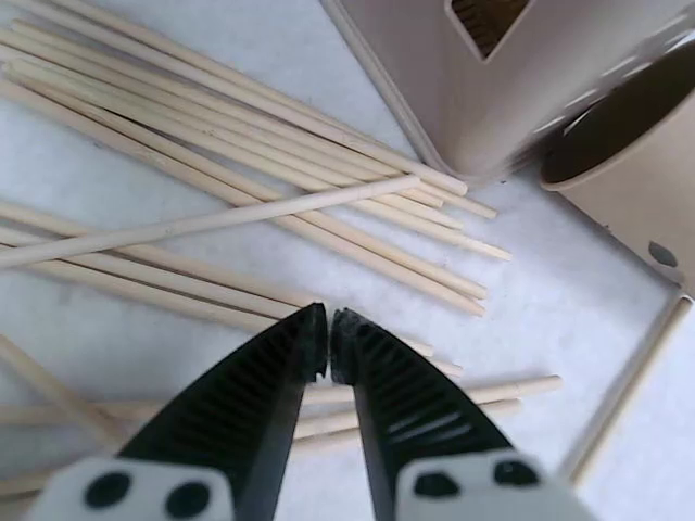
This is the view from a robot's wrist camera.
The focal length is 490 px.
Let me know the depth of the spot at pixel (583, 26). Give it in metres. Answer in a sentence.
The spot at pixel (583, 26) appears at a camera distance of 0.121 m.
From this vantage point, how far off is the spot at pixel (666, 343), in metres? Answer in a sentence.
In this image, the depth of the spot at pixel (666, 343) is roughly 0.205 m.
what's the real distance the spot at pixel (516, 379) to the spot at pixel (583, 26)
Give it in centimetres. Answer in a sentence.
The distance from the spot at pixel (516, 379) to the spot at pixel (583, 26) is 12.3 cm.
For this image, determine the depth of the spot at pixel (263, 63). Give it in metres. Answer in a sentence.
The spot at pixel (263, 63) appears at a camera distance of 0.200 m.
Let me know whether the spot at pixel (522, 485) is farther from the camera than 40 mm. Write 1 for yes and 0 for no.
1
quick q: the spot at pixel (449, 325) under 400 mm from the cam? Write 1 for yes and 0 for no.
1
